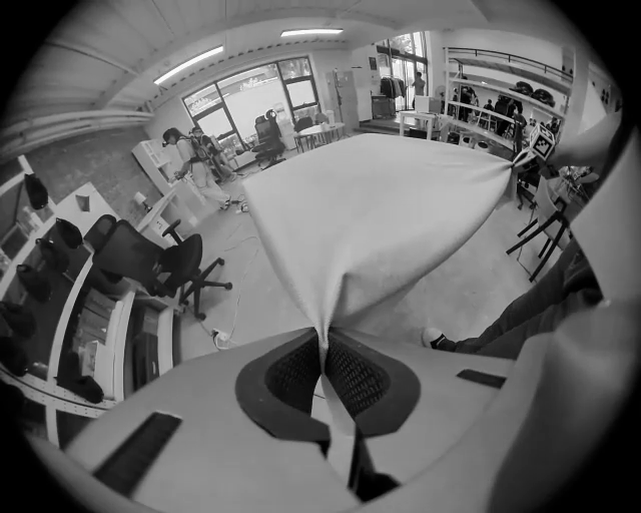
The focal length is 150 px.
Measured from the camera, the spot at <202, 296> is 1.80 meters away.
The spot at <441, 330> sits 1.09 meters from the camera.
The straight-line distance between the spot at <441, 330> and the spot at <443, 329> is 0.02 meters.
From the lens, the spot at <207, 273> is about 1.81 meters away.
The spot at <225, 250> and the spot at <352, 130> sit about 6.77 meters from each other.
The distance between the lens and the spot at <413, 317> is 1.23 meters.
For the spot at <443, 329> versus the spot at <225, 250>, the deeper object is the spot at <225, 250>.
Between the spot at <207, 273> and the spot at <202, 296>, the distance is 0.35 meters.
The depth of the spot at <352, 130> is 5.55 meters.
